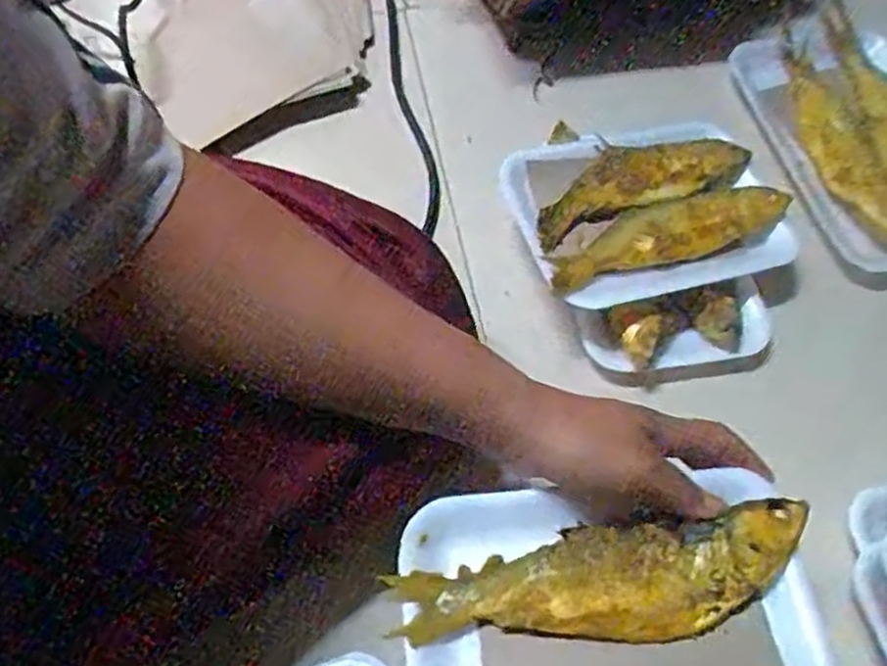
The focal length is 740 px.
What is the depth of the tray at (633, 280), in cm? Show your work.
Endpoints: (543, 277), (784, 222)
Actual span ≈ 17.1 cm
Span in the image = √((784 - 543)² + (277 - 222)²) = 247 px
Distance = focal length × actual span / span in the image = 740 × 17.1 / 247 = 51.2 cm
